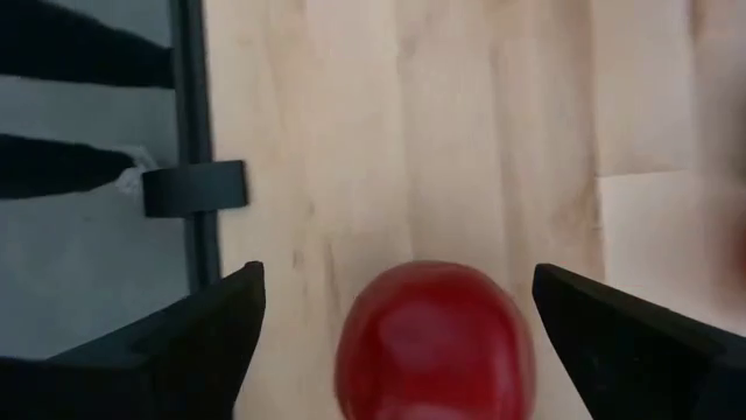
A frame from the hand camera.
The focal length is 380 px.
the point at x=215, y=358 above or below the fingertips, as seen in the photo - Below.
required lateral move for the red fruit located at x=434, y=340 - Right.
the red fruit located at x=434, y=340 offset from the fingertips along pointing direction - 0.008 m.
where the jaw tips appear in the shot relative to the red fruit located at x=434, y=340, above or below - Above.
